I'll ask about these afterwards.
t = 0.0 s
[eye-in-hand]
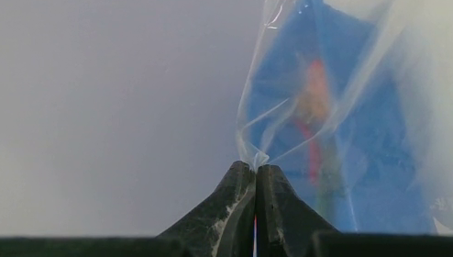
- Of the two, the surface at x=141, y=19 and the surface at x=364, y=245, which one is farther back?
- the surface at x=141, y=19
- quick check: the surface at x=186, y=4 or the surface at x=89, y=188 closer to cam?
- the surface at x=89, y=188
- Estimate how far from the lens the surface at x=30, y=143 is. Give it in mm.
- roughly 550 millimetres
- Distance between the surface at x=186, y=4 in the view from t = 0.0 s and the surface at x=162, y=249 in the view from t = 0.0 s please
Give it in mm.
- roughly 698 millimetres
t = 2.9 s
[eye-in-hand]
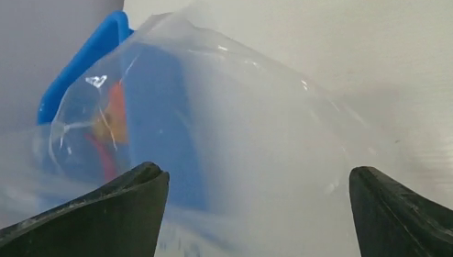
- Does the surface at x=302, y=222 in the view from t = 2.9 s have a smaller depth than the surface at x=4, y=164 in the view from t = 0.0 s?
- yes
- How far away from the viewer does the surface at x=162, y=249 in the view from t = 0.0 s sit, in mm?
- roughly 41 millimetres
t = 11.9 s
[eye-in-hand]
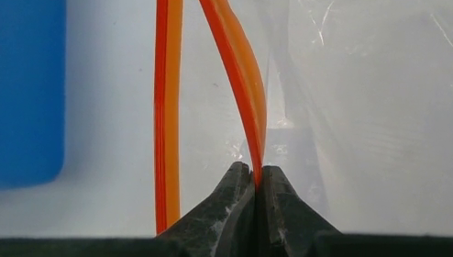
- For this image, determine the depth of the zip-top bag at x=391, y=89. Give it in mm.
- roughly 316 millimetres
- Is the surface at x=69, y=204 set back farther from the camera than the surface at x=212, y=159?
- yes
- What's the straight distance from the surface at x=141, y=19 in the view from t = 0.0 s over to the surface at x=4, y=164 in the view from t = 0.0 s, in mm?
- roughly 300 millimetres
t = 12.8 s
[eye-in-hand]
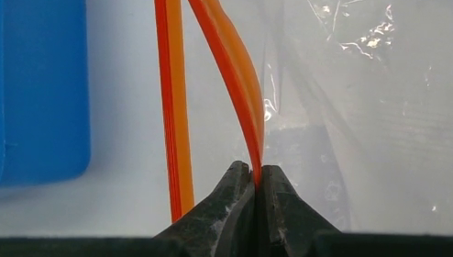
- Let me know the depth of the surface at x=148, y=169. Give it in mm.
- roughly 404 millimetres
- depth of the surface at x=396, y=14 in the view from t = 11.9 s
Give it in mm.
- roughly 323 millimetres
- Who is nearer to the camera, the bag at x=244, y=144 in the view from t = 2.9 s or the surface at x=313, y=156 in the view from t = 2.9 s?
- the surface at x=313, y=156 in the view from t = 2.9 s
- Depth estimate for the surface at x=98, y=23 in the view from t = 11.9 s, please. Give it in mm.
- roughly 456 millimetres
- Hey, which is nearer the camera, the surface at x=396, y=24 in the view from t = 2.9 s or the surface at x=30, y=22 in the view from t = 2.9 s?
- the surface at x=396, y=24 in the view from t = 2.9 s
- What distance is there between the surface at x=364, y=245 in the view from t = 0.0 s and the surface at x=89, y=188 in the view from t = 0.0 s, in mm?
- roughly 561 millimetres
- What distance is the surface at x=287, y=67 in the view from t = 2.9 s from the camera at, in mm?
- roughly 497 millimetres
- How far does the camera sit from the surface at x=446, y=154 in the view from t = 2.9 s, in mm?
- roughly 339 millimetres
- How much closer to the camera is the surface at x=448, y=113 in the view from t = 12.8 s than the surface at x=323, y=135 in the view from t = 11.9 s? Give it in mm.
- 59 millimetres
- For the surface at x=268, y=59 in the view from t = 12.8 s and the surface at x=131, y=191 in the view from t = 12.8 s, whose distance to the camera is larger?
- the surface at x=131, y=191 in the view from t = 12.8 s
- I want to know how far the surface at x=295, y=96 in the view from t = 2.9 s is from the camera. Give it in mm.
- roughly 479 millimetres
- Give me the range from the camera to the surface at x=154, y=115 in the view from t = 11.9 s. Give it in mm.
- roughly 407 millimetres
